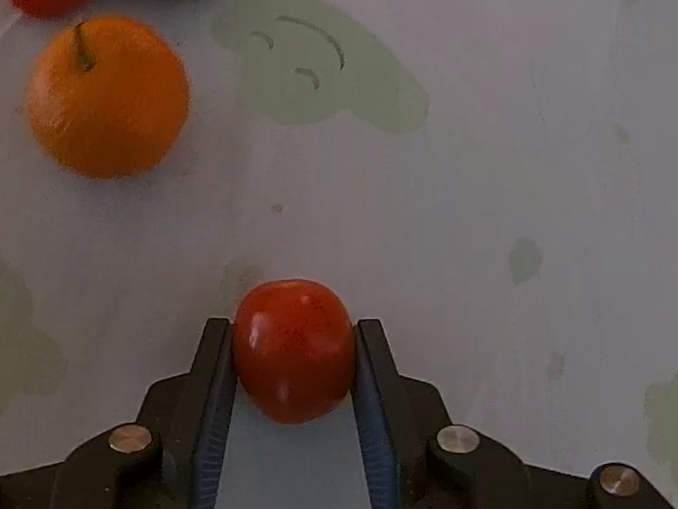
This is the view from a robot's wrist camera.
Input: Which would a vertical shutter slit moving right-to-left across the frame expose last, the small red tomato @ (x=295, y=353) or the orange @ (x=108, y=88)?
Output: The orange
Input: Which direction, right or left, would the orange @ (x=108, y=88) need to go to end up on the other side of the small red tomato @ (x=295, y=353) as seen by the camera?
Output: Right
